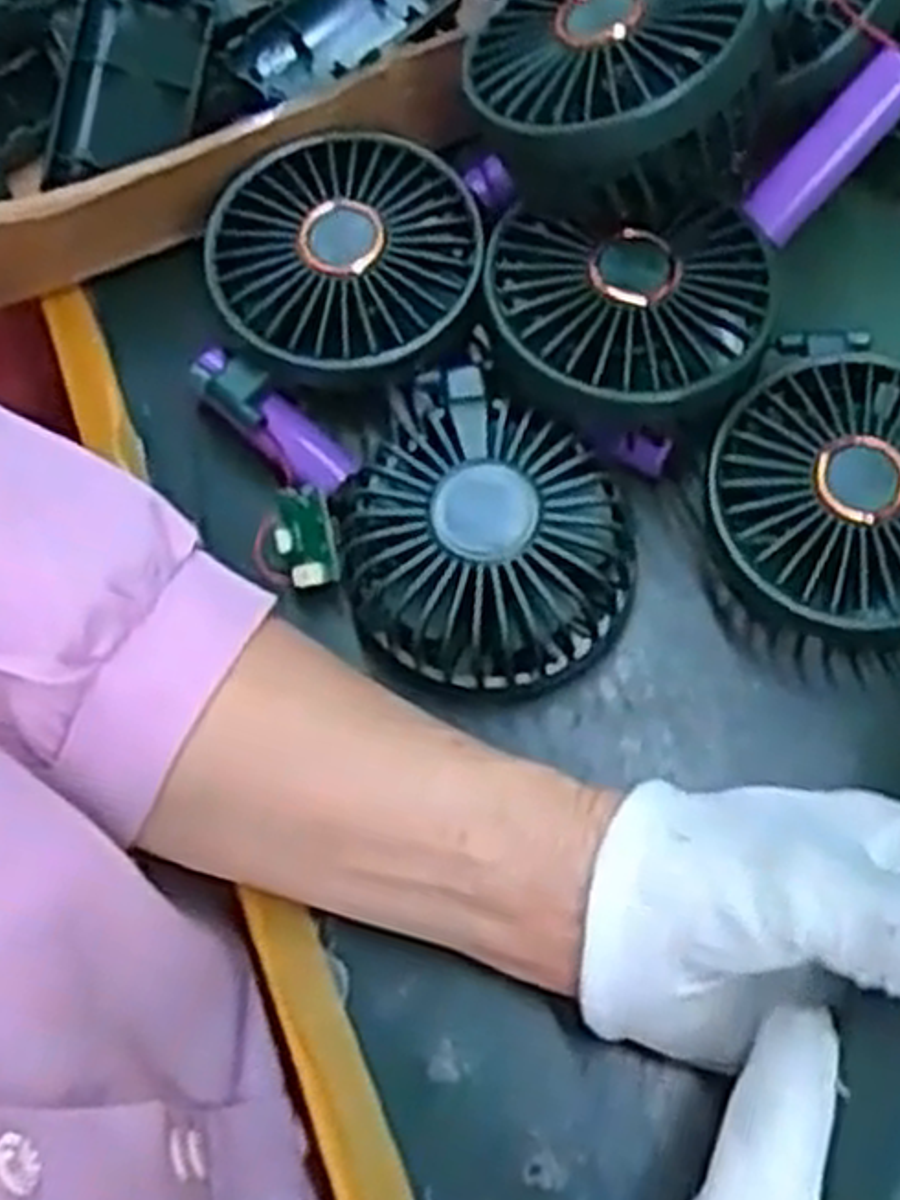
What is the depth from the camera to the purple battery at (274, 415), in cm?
45.2
